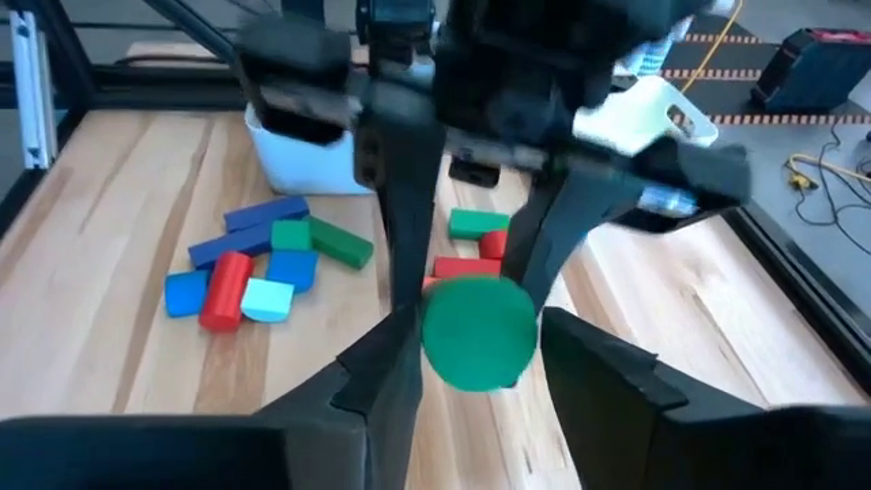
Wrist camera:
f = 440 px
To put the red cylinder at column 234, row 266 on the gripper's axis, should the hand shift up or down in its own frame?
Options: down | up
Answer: down
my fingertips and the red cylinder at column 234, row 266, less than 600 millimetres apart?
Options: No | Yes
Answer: Yes
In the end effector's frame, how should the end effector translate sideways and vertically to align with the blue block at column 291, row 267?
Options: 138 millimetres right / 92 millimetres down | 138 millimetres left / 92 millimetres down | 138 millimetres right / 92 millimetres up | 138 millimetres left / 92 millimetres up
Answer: 138 millimetres left / 92 millimetres down
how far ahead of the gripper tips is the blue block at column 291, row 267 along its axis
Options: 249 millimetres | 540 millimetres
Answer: 249 millimetres
